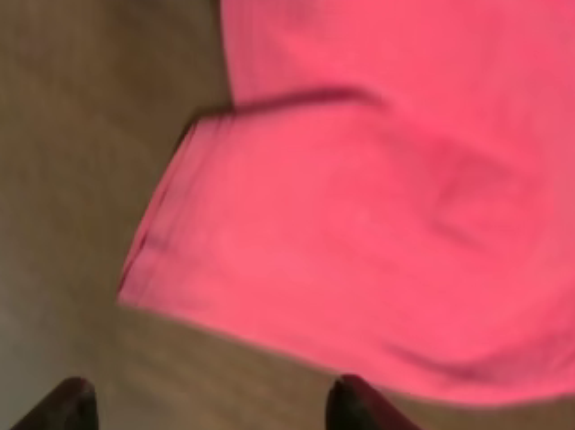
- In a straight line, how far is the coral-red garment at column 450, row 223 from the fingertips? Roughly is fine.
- My estimate: 0.38 meters.
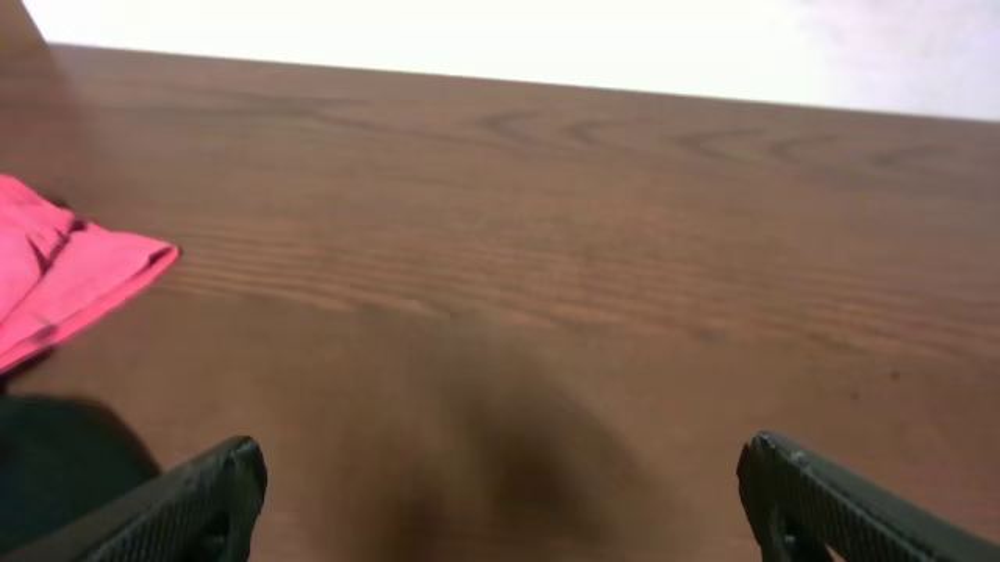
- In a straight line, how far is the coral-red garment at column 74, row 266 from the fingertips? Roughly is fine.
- My estimate: 0.37 meters.
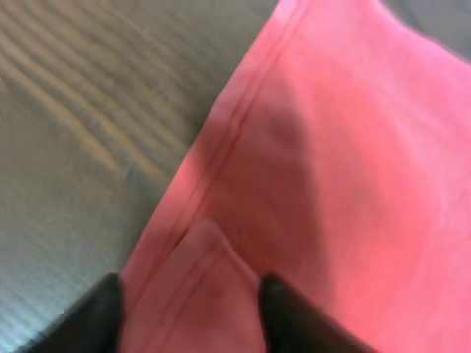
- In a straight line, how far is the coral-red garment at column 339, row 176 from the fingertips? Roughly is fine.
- My estimate: 0.13 meters.
